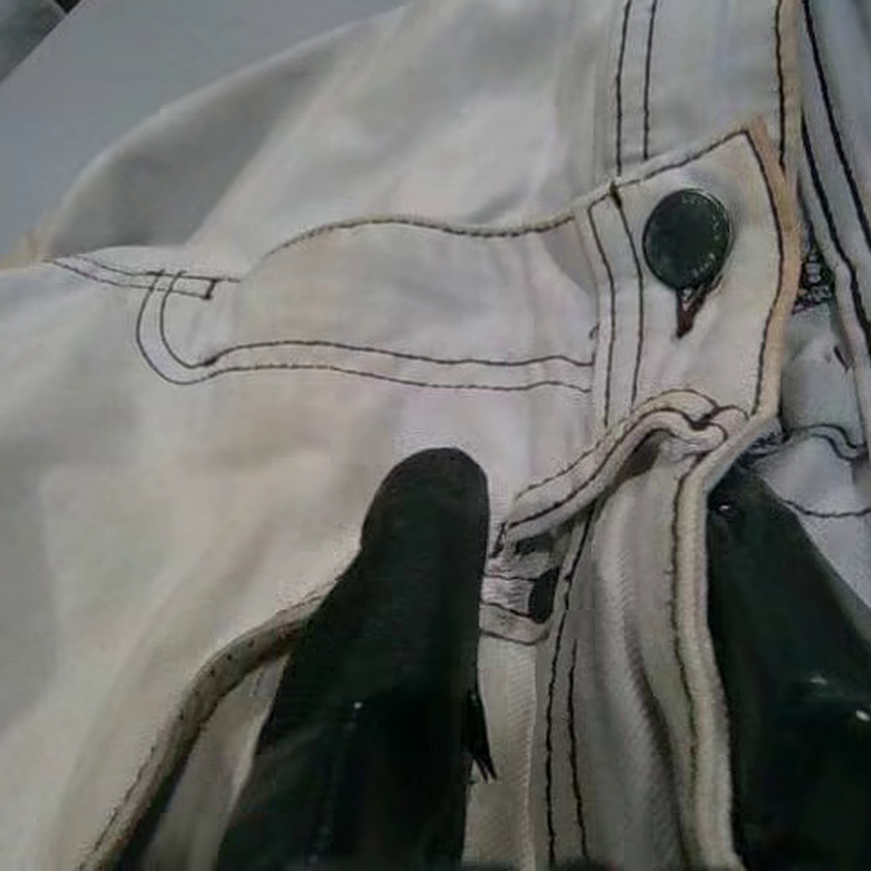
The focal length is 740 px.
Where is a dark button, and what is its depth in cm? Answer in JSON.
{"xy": [686, 236], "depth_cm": 10.6}
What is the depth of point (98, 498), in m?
0.135
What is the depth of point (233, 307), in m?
0.154
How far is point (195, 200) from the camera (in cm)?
20.4
